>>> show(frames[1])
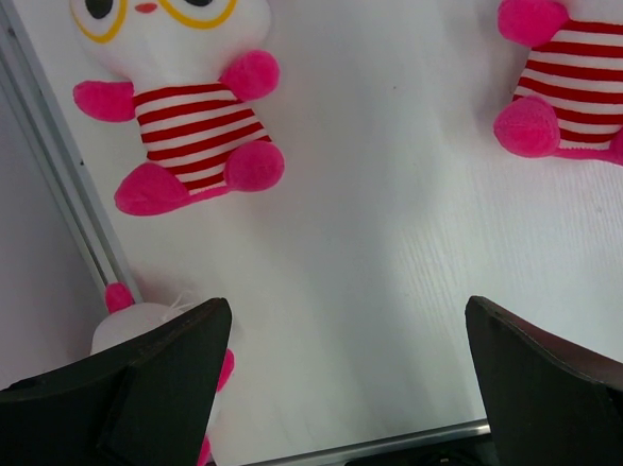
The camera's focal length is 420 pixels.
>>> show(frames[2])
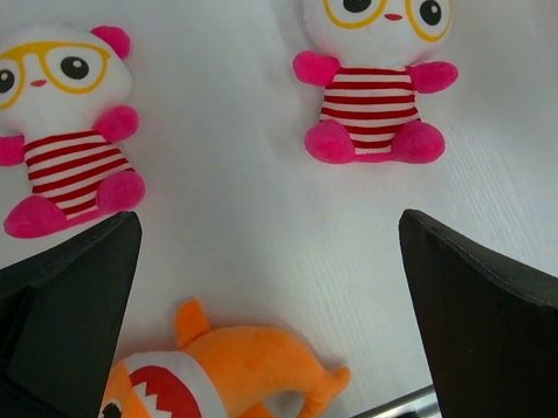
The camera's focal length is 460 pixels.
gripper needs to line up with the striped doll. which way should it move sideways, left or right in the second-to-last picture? left
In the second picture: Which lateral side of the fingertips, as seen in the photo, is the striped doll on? right
